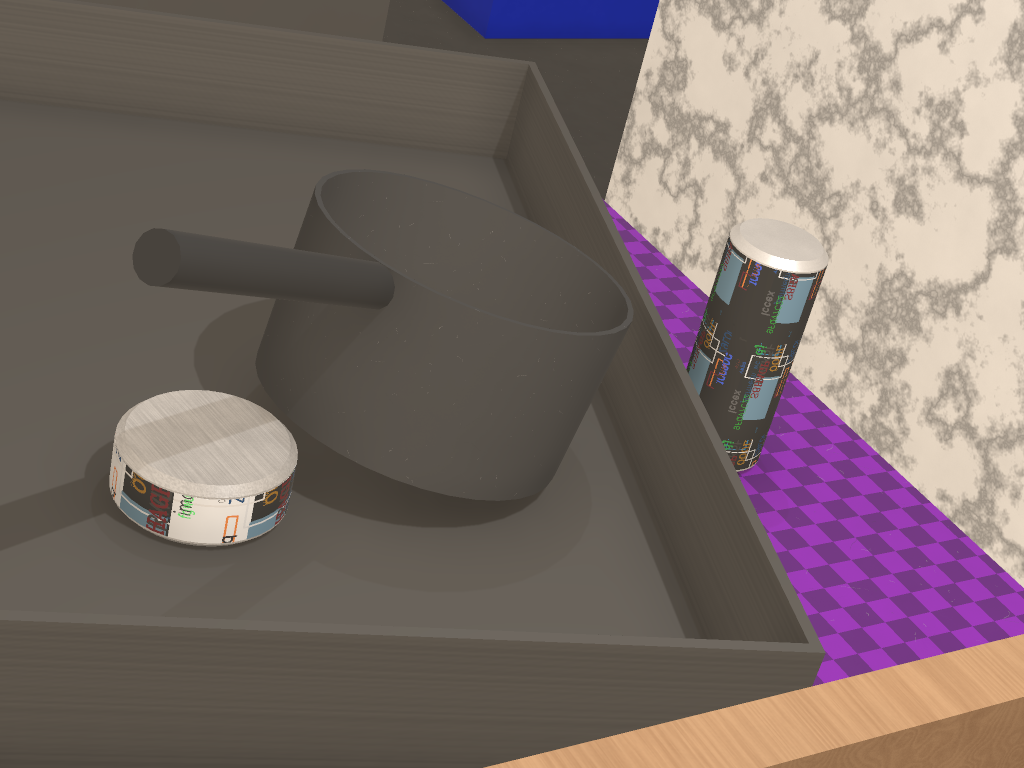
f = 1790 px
Euclidean the can located at <754, 329>–the pot located at <413, 343>	0.201 metres
depth to the can located at <754, 329>	0.924 metres
depth reading for pixel <827, 301>	1.341 metres
the pot located at <413, 343> camera range	0.818 metres
depth at pixel <307, 282>	0.744 metres
